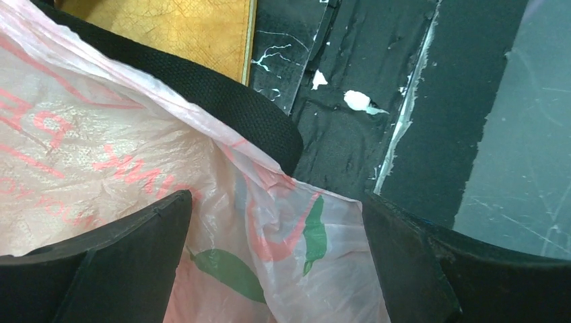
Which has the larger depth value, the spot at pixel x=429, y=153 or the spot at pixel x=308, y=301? spot at pixel x=429, y=153
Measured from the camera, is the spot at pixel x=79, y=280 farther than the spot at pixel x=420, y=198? no
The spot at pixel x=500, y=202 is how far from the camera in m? 0.188
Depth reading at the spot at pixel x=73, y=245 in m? 0.080
